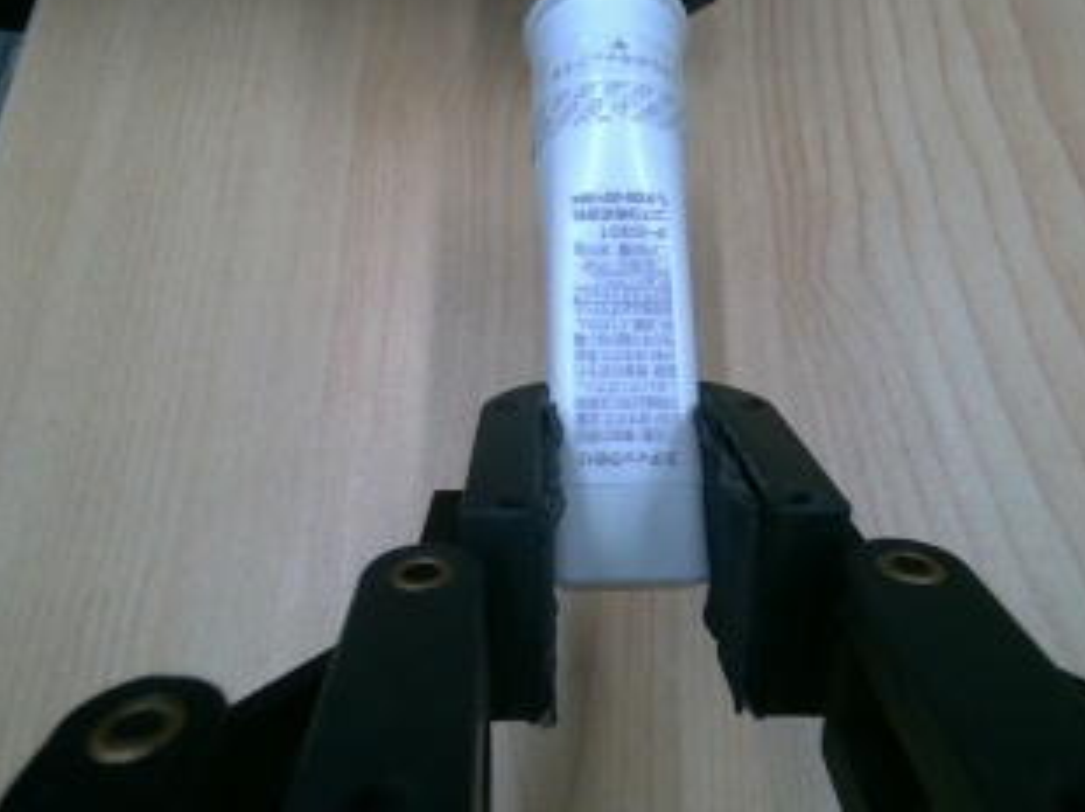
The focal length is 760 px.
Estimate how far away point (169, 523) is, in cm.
13.9
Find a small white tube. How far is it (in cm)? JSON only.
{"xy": [607, 22], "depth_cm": 10.1}
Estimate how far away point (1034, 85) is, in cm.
17.5
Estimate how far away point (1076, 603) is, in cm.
13.3
